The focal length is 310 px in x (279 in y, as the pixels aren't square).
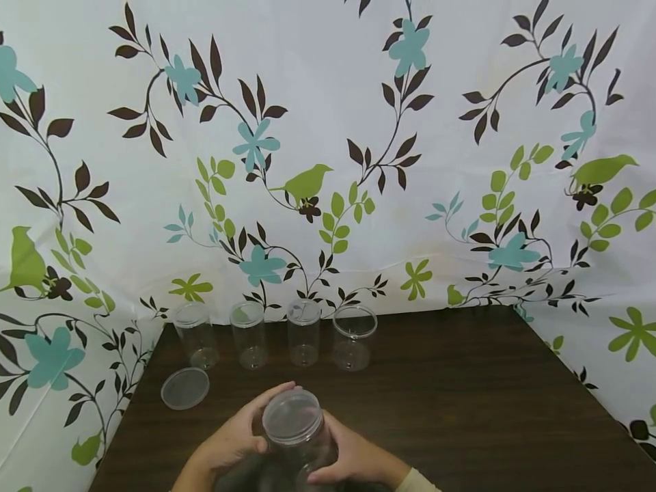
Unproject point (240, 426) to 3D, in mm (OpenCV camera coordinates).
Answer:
(-123, 281, 432)

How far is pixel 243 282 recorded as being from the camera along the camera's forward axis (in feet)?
2.535

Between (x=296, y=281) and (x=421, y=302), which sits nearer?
(x=296, y=281)

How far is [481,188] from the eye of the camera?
63.0 cm

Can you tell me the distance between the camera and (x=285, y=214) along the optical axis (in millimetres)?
596

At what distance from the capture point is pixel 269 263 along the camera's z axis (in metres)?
0.681

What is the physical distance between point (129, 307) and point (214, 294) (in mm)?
207

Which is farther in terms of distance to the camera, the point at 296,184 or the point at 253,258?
the point at 253,258

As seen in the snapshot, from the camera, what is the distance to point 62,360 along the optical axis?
0.460 m

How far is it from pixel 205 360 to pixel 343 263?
431mm

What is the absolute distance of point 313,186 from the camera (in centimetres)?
55.9

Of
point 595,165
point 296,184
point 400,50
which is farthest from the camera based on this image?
point 595,165

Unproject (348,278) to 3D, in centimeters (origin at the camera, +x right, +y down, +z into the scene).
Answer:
(4.7, 8.4, 74.1)

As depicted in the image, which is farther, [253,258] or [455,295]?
[455,295]

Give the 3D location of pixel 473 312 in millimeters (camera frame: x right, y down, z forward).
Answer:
(425, 217, 953)

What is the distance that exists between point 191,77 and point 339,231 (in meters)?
0.377

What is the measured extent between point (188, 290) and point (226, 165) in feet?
1.266

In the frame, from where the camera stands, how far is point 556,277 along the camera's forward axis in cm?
80.7

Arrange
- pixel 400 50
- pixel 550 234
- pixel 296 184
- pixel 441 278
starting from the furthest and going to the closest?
pixel 441 278
pixel 550 234
pixel 296 184
pixel 400 50

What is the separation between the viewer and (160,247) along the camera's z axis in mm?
589

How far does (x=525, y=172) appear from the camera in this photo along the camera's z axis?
61.1 cm

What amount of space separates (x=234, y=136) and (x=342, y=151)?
0.180 m

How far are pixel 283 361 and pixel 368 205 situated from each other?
473 mm
